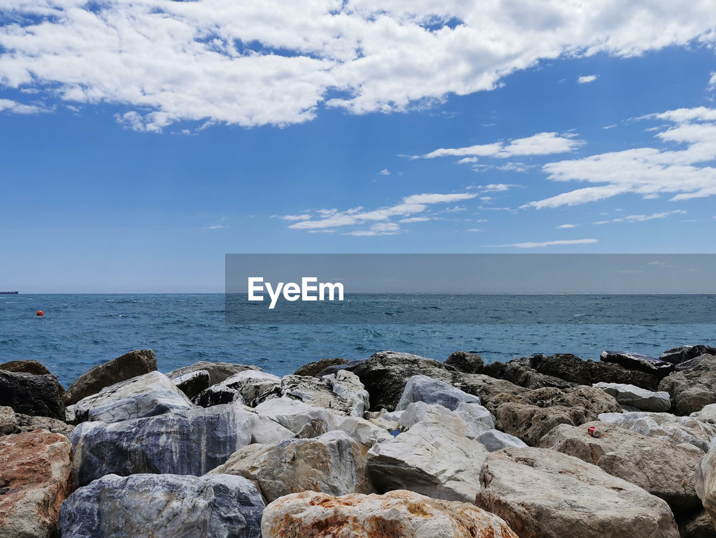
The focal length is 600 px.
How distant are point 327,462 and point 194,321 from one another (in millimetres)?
34570

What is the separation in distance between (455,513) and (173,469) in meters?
2.39

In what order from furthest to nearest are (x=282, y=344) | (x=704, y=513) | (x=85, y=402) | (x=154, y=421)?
1. (x=282, y=344)
2. (x=85, y=402)
3. (x=154, y=421)
4. (x=704, y=513)

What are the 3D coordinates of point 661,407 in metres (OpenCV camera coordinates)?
(4.23, 1.93, 8.36)

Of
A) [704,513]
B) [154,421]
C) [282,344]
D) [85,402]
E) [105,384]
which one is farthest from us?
[282,344]

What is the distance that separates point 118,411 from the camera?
5282mm

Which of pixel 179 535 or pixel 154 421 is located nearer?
pixel 179 535

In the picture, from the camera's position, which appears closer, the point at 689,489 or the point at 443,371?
the point at 689,489

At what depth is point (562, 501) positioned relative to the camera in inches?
124

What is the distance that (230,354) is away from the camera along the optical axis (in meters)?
20.4

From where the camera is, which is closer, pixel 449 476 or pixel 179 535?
pixel 179 535

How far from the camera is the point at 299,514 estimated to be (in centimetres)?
264

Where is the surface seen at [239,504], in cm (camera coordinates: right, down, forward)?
(-68, 135, 341)

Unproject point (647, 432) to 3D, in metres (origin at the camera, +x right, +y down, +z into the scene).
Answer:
(2.64, 1.49, 5.46)

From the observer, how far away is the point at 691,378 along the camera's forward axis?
9.38 metres

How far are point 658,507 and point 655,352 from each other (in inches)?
943

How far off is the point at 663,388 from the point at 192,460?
7798 millimetres

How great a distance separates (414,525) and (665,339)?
105 ft

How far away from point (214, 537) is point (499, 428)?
12.9ft

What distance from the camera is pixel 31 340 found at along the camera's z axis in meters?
23.2

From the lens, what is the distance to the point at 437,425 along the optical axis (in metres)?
4.81

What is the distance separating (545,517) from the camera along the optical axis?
9.88ft

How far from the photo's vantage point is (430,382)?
7551mm
